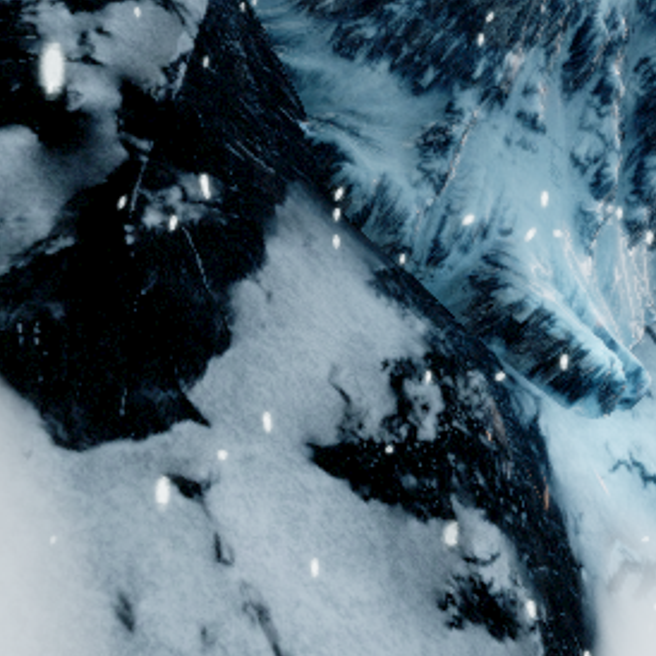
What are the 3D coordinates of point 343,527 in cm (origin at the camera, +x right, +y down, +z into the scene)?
(8, 137, 562)

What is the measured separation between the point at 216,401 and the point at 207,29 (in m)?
3.56

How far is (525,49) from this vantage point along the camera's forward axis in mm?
10144

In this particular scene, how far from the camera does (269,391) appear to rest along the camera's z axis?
18.9 ft

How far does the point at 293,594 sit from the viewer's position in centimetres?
511

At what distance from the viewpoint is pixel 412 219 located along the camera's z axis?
8.50 meters

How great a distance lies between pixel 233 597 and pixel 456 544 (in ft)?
6.59

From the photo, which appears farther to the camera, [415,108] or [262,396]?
[415,108]

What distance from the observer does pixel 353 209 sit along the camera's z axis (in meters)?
8.10

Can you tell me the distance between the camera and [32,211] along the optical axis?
16.9 feet

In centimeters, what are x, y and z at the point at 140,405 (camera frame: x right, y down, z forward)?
(-126, 49, 507)

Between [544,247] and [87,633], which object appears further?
[544,247]

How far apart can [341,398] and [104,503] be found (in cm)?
208

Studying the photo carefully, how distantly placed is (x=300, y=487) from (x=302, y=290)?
1.72 m

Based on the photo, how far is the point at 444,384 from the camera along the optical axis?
22.4 feet

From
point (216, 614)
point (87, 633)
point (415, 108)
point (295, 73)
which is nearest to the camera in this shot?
point (87, 633)

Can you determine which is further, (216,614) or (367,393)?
(367,393)

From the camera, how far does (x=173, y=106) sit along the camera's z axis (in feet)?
20.0

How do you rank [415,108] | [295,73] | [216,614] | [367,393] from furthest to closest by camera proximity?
[415,108], [295,73], [367,393], [216,614]

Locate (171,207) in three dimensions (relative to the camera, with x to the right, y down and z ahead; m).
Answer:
(-1.23, -0.96, 5.79)

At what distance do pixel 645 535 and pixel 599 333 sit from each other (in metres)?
2.44

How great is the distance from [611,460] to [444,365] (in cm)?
360

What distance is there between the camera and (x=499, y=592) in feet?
20.4
